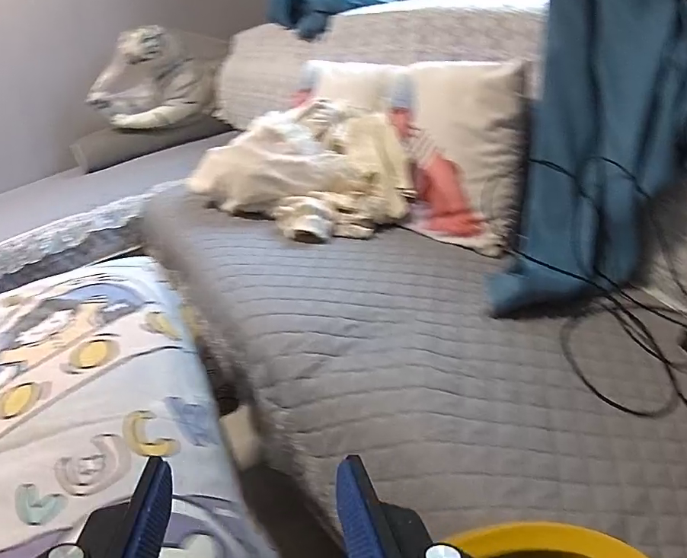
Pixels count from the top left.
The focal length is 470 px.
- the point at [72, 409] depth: 34.1 centimeters
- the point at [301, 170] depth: 96.9 centimeters
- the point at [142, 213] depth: 131.2 centimeters
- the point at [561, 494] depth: 38.4 centimeters
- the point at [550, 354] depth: 57.8 centimeters
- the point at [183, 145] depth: 194.8 centimeters
